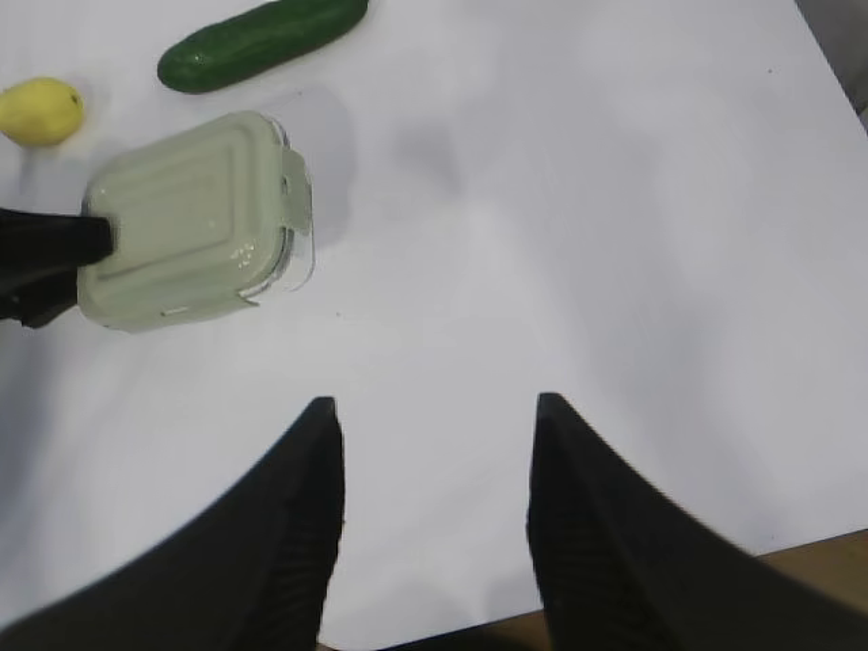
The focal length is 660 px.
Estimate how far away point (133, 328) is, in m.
0.367
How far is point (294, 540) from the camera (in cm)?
8.6
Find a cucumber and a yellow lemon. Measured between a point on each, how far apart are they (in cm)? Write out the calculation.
Cucumber: pixel (231, 50), depth ~ 51.4 cm
Yellow lemon: pixel (41, 109), depth ~ 52.7 cm
Difference in the image plane ~ 15.8 cm
Depth difference = 52.7 - 51.4 = 1.3 cm
Total distance = sqrt(difference in the image plane**2 + depth difference**2) = sqrt(15.8**2 + 1.3**2) = 15.9 cm
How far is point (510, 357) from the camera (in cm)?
43.7
